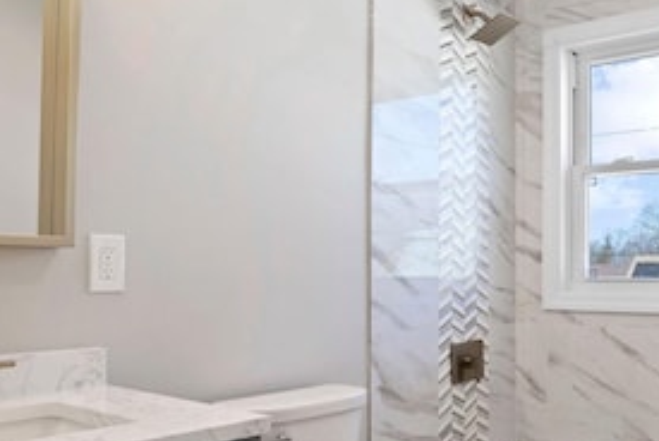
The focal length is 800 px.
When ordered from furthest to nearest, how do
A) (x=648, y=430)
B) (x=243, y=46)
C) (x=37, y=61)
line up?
(x=648, y=430) → (x=243, y=46) → (x=37, y=61)

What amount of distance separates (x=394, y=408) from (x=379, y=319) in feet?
0.95

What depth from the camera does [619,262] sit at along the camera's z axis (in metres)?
2.82

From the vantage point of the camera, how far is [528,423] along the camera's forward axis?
9.54 feet

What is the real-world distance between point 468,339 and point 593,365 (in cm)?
47

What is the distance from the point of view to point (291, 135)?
2.25 m

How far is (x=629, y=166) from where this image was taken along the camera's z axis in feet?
9.25

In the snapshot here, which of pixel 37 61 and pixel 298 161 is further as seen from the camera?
pixel 298 161

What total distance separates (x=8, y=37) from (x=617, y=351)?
205 centimetres

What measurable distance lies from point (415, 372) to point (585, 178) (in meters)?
1.03

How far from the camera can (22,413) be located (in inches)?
62.0

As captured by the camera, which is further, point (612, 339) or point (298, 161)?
point (612, 339)

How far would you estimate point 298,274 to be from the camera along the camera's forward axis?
7.35 ft

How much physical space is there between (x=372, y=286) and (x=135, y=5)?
1.00 m

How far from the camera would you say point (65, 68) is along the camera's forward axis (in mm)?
1793

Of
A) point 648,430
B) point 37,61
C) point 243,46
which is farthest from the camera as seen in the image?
point 648,430

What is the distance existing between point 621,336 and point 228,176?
148 centimetres

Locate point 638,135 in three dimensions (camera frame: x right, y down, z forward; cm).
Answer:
(113, -31, 283)

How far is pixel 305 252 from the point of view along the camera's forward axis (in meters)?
2.26

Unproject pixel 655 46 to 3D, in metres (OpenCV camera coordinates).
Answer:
(1.17, -0.62, 2.78)

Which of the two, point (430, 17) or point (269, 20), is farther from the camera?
point (430, 17)

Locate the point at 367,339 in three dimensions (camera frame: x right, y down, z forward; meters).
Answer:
(0.12, 0.36, 2.41)

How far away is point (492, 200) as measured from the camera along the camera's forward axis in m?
2.93
